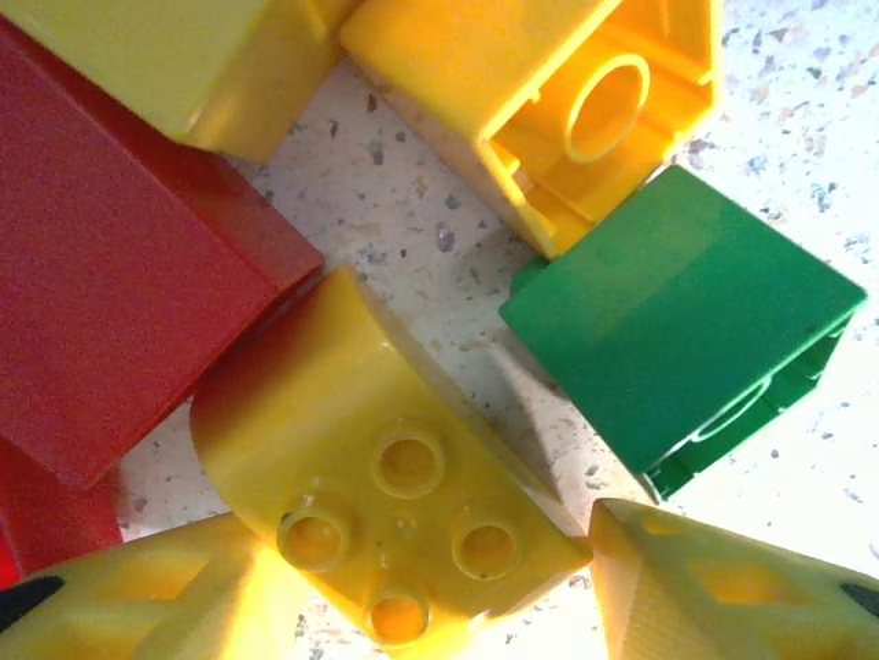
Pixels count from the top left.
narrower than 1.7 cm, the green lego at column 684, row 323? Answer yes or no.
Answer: no
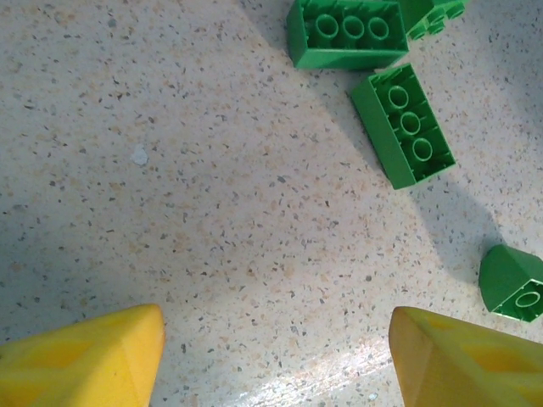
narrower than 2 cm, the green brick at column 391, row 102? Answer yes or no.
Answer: no
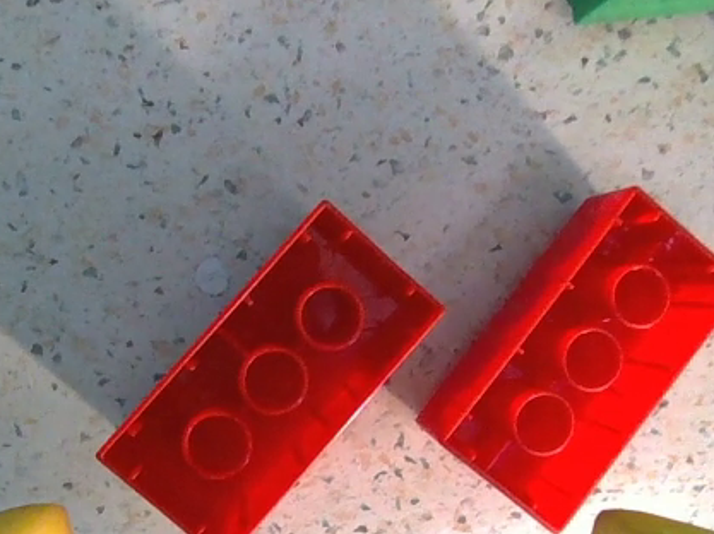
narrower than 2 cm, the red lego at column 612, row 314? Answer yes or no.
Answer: no
